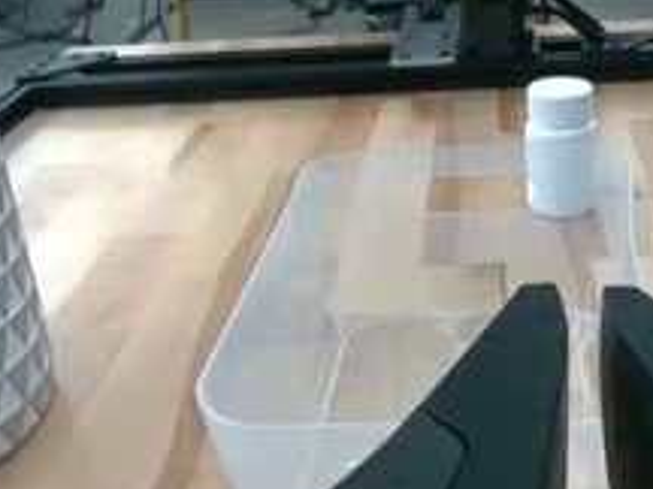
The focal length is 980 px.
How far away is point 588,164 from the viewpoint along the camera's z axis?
20.53 inches

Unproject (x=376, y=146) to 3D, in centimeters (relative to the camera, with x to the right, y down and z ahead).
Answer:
(3.5, -6.7, 66.7)

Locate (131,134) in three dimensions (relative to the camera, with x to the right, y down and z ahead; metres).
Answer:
(-0.136, -0.080, 0.726)

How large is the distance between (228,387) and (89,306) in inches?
6.70

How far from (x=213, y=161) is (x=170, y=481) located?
0.993 feet

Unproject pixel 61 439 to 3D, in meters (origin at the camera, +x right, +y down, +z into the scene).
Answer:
(-0.106, 0.079, 0.434)

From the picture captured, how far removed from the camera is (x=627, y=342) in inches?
3.47

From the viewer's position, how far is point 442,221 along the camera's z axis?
0.546m

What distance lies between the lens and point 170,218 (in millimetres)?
602

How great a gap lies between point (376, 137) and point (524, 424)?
1.993 ft

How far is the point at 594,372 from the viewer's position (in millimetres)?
98

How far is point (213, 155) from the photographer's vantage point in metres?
0.676

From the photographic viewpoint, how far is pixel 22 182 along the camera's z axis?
673 mm

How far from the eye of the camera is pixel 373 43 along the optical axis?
79.5 cm

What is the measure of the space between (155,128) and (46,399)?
0.328 m

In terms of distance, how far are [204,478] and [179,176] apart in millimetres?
289

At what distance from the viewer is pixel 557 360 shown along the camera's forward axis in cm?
8.6

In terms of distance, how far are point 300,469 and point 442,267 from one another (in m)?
0.199
